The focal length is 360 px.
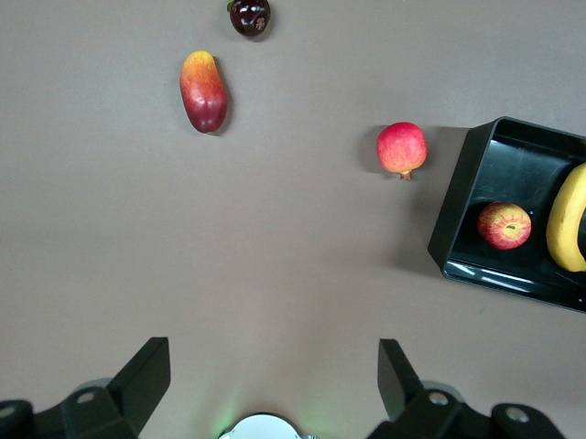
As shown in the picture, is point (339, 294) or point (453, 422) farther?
point (339, 294)

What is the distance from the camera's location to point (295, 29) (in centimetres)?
55.6

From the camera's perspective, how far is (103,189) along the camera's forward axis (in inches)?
24.71

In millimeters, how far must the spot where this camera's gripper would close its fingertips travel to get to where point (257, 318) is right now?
520

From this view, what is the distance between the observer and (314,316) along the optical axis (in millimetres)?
661

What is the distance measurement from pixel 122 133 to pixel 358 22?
0.429 metres

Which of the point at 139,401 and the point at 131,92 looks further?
the point at 131,92

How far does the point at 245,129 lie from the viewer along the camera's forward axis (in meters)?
0.592

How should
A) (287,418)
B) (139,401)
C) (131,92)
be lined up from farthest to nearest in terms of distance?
(287,418)
(131,92)
(139,401)

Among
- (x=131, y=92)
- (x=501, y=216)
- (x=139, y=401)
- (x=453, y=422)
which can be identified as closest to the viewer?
(x=453, y=422)

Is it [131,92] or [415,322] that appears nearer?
[131,92]

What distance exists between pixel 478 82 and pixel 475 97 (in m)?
0.022

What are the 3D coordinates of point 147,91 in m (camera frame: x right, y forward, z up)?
(-0.246, 0.587, 0.221)

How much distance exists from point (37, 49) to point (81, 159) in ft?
0.605

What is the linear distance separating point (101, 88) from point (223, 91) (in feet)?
0.715

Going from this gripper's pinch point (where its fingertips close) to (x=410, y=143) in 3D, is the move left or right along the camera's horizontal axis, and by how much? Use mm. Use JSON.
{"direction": "right", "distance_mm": 179}

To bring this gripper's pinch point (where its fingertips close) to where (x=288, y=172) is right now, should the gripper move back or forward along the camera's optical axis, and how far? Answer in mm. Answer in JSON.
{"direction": "forward", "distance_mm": 440}

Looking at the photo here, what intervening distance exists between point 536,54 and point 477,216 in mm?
266

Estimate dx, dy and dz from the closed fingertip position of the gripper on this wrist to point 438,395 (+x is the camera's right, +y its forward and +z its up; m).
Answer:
(0.053, -0.060, 0.011)

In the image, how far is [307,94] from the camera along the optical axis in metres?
0.576

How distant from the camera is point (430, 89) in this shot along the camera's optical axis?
1.860 feet

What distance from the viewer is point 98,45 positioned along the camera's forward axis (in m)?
0.574

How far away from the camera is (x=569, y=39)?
1.781 ft

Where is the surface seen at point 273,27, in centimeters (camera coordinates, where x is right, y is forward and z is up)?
(-3.6, 55.7, 30.9)

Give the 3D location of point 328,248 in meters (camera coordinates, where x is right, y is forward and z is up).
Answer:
(0.057, 0.631, -0.044)

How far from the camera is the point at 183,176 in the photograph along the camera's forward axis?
61.6 cm

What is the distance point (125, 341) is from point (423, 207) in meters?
0.617
